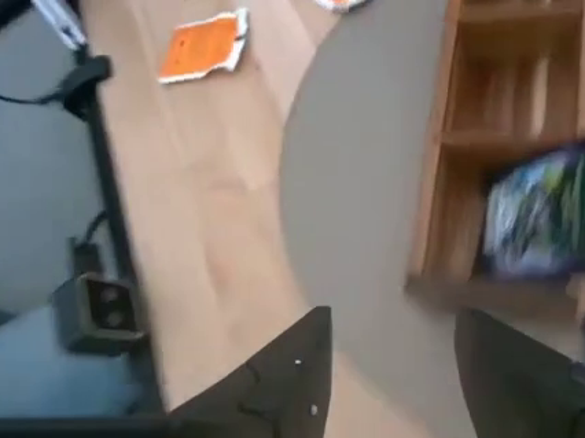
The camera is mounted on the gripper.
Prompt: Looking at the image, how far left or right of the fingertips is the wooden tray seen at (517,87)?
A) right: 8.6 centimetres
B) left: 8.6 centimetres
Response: A

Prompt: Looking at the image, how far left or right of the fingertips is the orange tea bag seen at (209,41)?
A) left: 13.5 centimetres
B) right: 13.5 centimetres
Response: A

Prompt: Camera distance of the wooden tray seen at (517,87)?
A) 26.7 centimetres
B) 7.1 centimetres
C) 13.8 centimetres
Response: A

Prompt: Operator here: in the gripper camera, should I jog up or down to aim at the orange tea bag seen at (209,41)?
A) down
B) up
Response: B

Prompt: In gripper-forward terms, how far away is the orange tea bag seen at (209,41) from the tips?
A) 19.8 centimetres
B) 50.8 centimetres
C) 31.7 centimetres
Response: C

